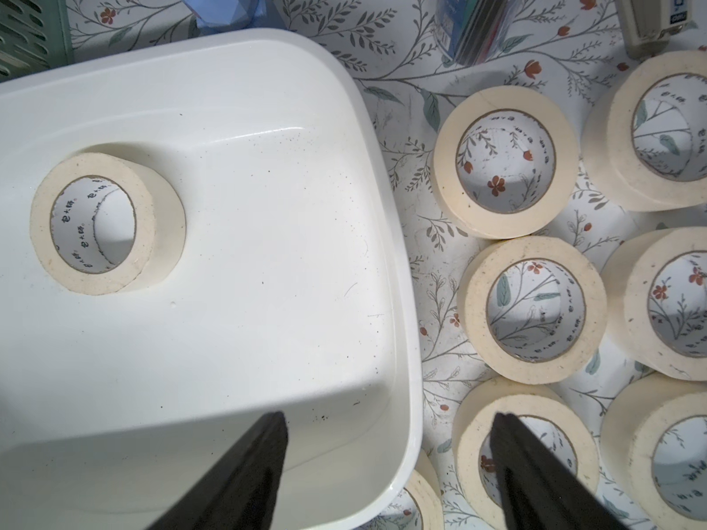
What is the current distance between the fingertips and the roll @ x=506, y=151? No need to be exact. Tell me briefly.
Straight-line range from the fingertips to the roll @ x=506, y=151: 26 centimeters.
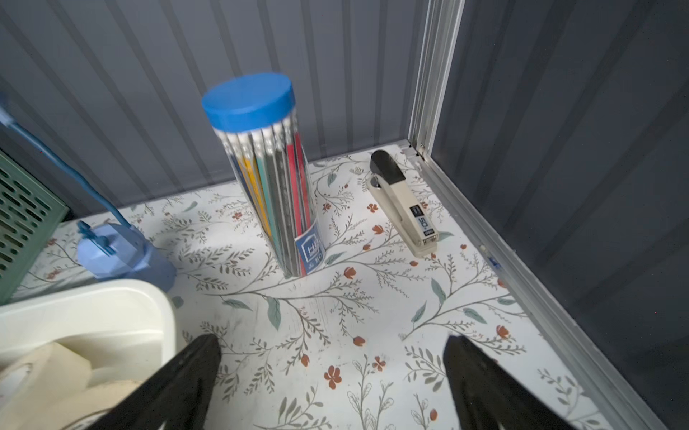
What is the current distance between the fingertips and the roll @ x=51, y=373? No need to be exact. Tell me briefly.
Straight-line range from the fingertips to the roll @ x=51, y=373: 27 centimeters.
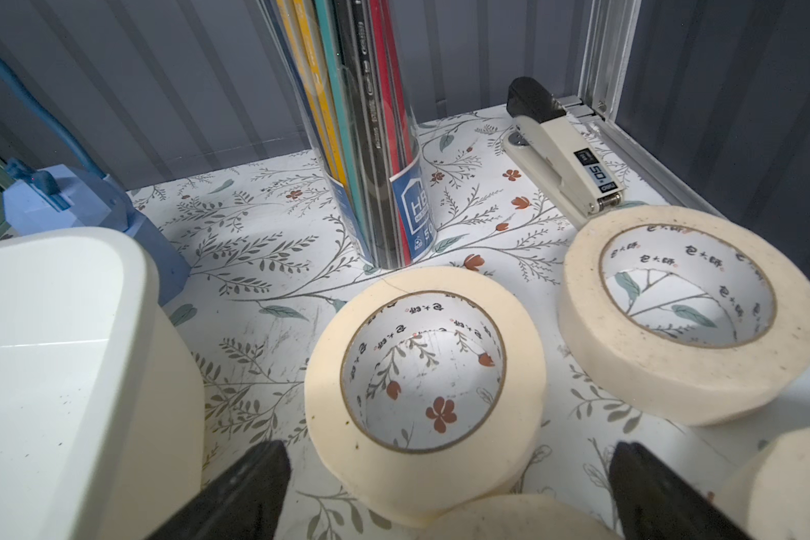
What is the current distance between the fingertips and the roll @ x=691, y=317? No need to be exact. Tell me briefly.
Straight-line range from the fingertips to the roll @ x=691, y=317: 19 centimeters.
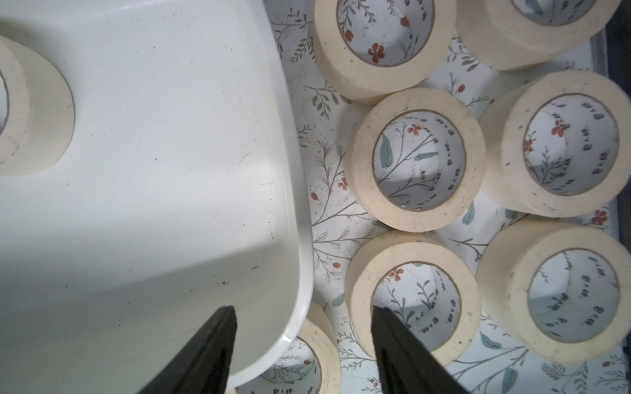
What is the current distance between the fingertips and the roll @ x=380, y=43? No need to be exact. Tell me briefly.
Straight-line range from the fingertips to the roll @ x=380, y=43: 24 centimeters.
